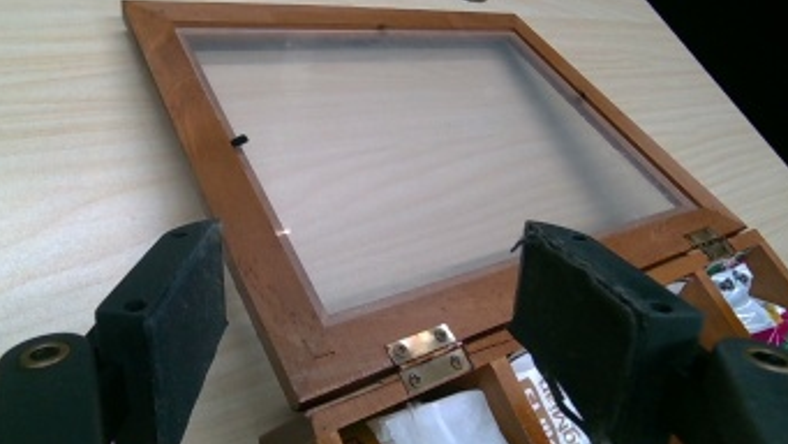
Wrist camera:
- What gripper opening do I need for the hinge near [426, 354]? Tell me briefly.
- I'd estimate 1.5 centimeters.
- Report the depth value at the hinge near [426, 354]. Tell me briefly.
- Roughly 14.9 centimeters.
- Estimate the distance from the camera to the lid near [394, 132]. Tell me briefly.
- Depth: 26.6 centimeters.
